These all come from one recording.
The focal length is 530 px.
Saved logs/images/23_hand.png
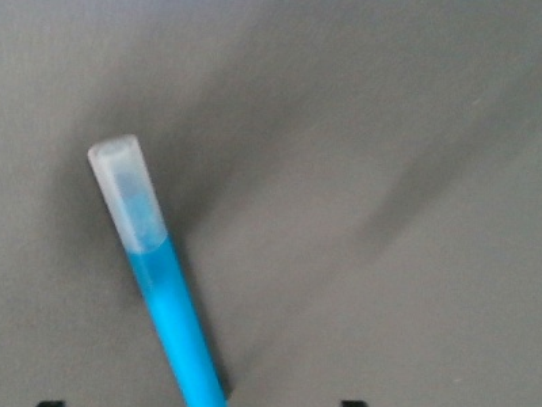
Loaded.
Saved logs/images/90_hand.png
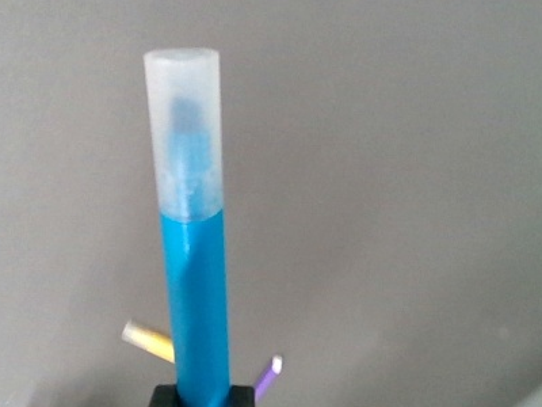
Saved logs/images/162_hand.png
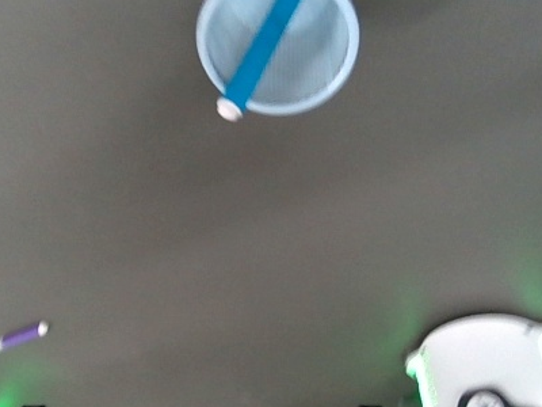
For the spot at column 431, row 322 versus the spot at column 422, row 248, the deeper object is the spot at column 431, row 322.
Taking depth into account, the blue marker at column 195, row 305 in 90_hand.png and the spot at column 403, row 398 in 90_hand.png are 0.801 m apart.
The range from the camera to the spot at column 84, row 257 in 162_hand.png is 0.603 m.
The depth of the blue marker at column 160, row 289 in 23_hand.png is 0.184 m.
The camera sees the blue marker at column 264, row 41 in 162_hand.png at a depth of 0.329 m.
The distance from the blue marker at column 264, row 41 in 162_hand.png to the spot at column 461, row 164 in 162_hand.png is 0.236 m.
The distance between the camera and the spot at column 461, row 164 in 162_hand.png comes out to 0.478 m.
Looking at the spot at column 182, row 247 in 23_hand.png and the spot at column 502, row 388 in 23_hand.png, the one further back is the spot at column 502, row 388 in 23_hand.png.
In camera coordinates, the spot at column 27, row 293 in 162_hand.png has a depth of 0.665 m.
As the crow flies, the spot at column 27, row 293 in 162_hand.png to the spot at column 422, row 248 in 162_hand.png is 0.496 m.
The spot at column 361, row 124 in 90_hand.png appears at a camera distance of 0.533 m.
